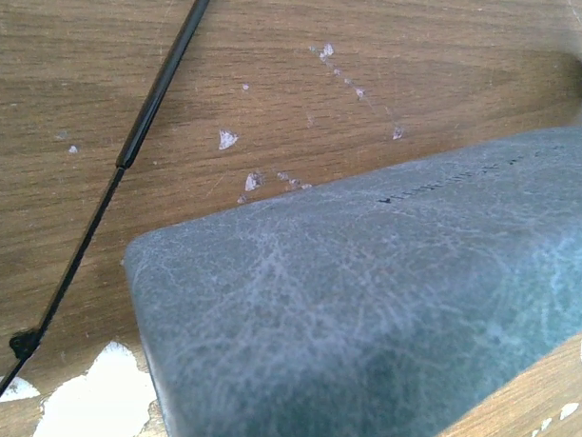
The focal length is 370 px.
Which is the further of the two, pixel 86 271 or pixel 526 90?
pixel 526 90

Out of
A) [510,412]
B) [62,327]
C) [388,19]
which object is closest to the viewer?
[62,327]

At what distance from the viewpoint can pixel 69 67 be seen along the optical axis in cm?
9.2

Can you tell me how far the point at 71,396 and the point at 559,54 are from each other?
24.0 cm

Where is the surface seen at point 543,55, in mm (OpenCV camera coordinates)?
(117, -75, 174)

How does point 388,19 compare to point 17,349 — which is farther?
point 388,19

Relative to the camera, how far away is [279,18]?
115 millimetres

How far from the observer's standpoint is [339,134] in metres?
0.129

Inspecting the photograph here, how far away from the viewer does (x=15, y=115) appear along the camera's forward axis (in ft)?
0.287

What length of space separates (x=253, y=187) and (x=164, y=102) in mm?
35

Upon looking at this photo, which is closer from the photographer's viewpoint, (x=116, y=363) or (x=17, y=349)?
(x=17, y=349)

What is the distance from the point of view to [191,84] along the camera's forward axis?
105 mm

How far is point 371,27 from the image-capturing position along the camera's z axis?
0.130 m

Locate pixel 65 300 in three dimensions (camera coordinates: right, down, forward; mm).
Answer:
(-59, 22, 96)

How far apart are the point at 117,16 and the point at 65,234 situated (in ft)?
0.189

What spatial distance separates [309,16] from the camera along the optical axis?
119 mm

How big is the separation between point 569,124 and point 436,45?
0.098m

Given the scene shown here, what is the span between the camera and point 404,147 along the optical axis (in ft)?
0.468

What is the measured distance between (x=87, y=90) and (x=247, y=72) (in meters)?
0.044

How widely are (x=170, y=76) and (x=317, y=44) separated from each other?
0.050 metres

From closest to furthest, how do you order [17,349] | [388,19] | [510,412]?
[17,349] < [388,19] < [510,412]

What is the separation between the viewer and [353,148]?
0.132m

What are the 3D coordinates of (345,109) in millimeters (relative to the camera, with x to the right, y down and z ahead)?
(19, -38, 129)
